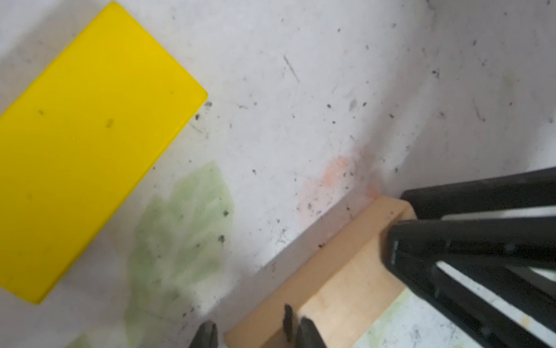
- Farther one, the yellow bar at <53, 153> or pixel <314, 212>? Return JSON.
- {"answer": "pixel <314, 212>"}
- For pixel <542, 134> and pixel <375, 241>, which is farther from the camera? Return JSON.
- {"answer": "pixel <542, 134>"}
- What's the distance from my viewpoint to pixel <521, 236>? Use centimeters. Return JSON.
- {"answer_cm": 8.5}
